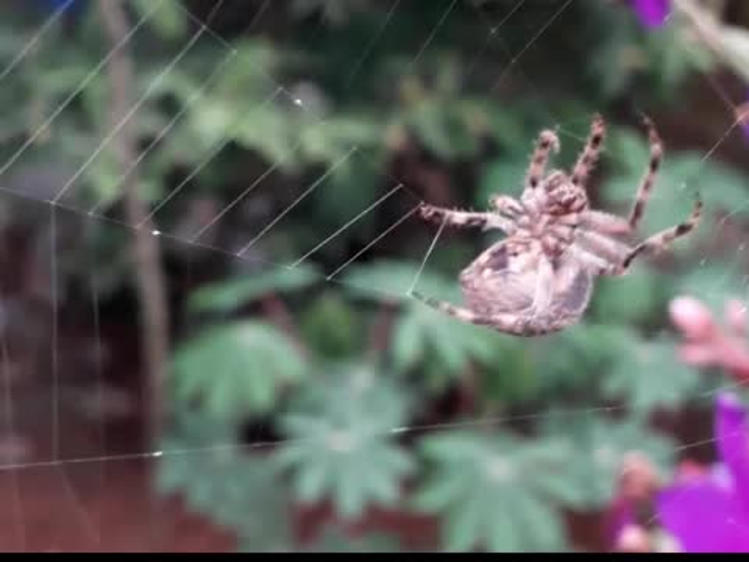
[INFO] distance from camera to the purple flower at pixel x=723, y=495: 339 millimetres
